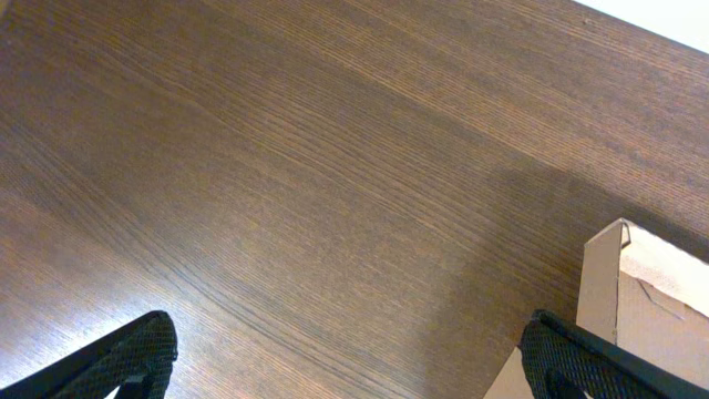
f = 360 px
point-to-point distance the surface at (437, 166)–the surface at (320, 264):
14.6cm
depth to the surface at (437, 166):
34.3cm
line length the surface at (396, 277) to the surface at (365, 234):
5.0cm
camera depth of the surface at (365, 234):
34.7cm
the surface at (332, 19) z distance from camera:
36.6cm
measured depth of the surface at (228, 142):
37.0cm
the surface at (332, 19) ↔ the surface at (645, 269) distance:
36.2cm
